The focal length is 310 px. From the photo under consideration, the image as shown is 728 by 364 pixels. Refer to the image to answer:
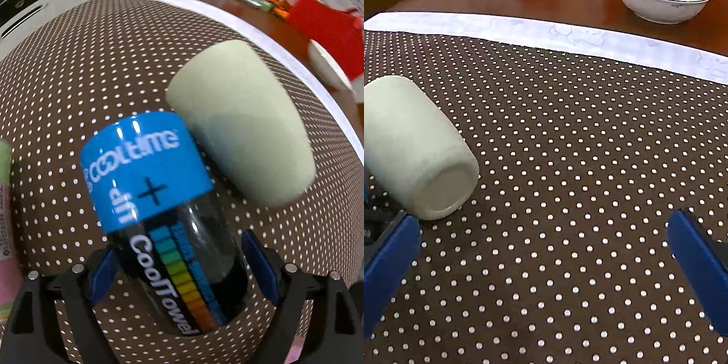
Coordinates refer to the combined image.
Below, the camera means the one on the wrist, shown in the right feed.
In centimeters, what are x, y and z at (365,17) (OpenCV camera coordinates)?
(-41.8, -35.8, 55.0)

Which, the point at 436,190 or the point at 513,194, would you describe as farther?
the point at 513,194

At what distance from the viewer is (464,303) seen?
188 millimetres

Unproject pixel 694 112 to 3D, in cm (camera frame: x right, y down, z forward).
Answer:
(15.3, -6.7, 28.8)

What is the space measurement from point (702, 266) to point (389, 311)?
0.626 ft

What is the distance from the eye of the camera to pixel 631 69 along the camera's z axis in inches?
13.28

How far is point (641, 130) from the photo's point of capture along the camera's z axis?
0.28 metres

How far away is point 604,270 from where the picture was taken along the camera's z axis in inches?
7.85

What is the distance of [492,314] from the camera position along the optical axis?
184mm

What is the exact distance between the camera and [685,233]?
0.10 m

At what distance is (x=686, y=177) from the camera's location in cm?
24.1

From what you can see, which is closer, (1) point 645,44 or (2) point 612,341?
(2) point 612,341

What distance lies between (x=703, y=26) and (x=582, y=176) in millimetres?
376

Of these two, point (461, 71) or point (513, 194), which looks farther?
point (461, 71)

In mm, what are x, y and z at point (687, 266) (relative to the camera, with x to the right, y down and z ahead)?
(50, 32, 101)

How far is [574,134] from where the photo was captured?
0.905 feet

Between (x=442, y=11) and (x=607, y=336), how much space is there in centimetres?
55.1

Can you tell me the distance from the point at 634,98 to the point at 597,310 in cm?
21.4

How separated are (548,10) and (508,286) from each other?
434 millimetres

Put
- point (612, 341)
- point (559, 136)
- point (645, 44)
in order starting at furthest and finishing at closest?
1. point (645, 44)
2. point (559, 136)
3. point (612, 341)

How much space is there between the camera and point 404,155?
18.2 cm

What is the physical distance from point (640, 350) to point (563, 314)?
54mm

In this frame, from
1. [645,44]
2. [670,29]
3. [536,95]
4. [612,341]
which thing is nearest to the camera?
[612,341]
